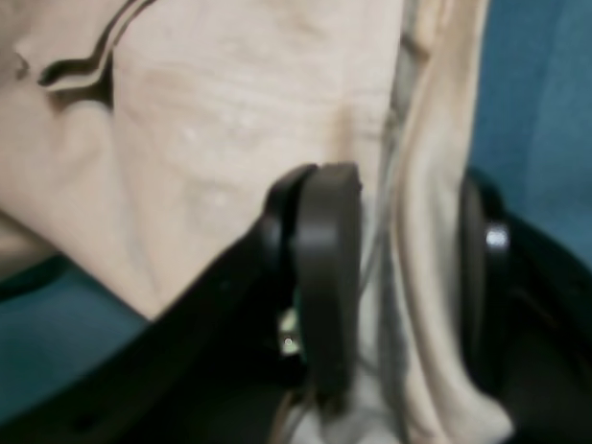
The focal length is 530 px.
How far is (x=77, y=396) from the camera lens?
0.216 ft

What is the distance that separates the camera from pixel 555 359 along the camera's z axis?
0.070 m

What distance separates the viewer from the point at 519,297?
7.9 centimetres

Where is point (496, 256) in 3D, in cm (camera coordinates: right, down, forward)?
(3.2, 0.6, 8.1)

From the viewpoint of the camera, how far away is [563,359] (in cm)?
6.7

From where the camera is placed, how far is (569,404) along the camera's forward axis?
67mm

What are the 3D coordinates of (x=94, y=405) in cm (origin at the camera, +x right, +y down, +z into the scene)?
(-2.2, 2.1, 6.4)

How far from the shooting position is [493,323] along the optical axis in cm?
8.3

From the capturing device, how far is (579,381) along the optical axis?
6.4 centimetres

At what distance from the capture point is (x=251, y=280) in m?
0.084

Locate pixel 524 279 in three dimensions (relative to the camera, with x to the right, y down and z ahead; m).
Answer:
(0.037, 0.009, 0.079)

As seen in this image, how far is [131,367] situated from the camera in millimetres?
70
